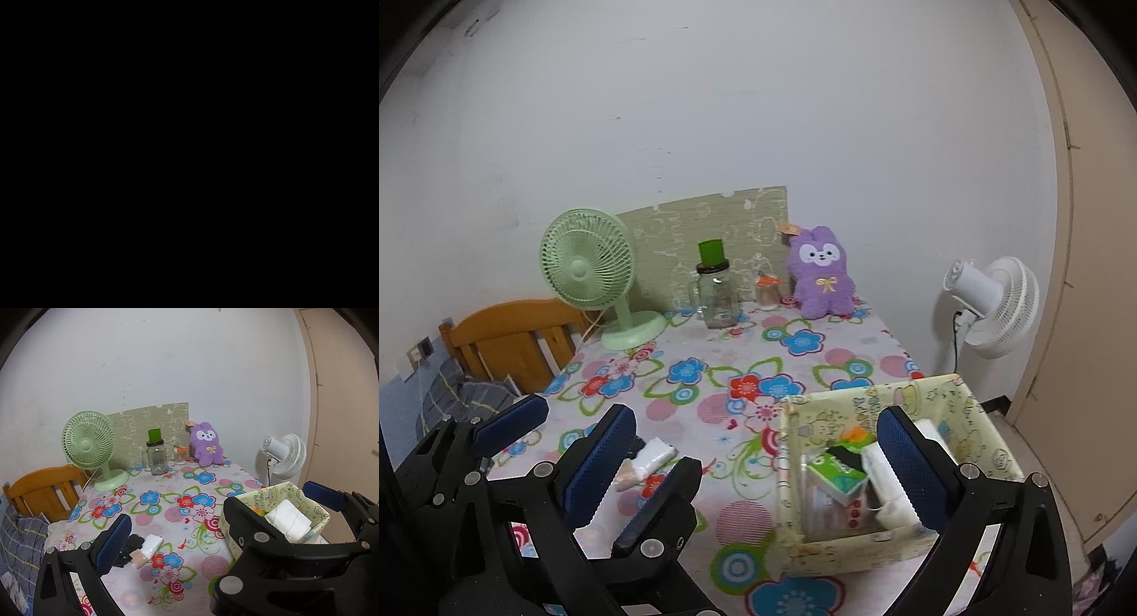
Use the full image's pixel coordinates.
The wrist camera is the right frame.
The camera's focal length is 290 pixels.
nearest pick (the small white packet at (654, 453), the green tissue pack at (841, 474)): The green tissue pack.
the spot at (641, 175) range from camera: 61.2 centimeters.
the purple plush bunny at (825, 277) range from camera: 60.6 centimeters.
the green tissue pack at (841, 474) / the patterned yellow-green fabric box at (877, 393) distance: 8.6 centimeters.
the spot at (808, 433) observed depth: 28.6 centimeters.
